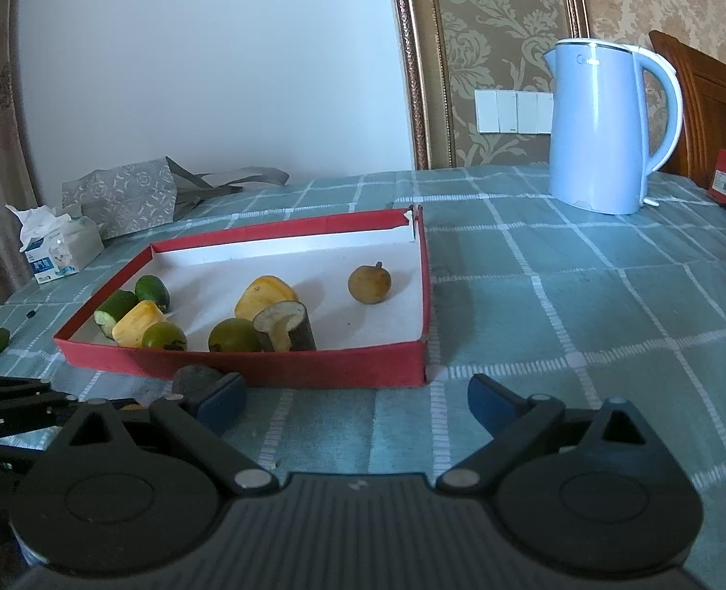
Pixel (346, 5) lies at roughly 58.1 cm from the camera.
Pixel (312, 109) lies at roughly 71.6 cm from the camera.
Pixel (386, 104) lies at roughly 70.3 cm from the camera.
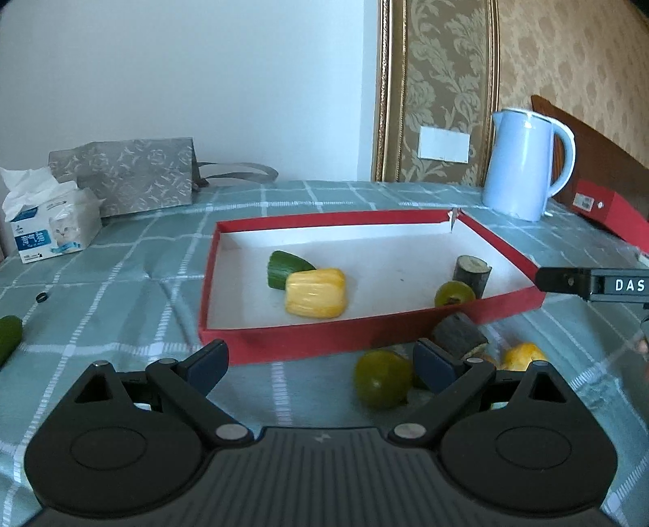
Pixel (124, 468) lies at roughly 4.1 cm from the camera.
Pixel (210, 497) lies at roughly 3.9 cm from the camera.
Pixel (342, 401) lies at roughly 17.3 cm from the camera.
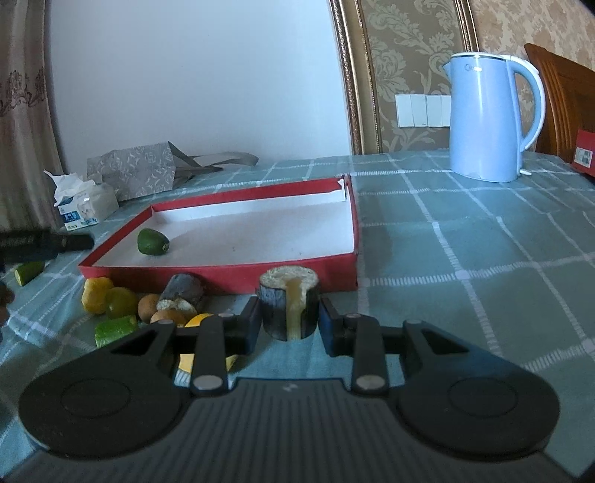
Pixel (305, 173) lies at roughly 55.5 cm from the camera.
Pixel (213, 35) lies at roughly 69.0 cm from the camera.
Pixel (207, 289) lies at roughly 23.7 cm from the camera.
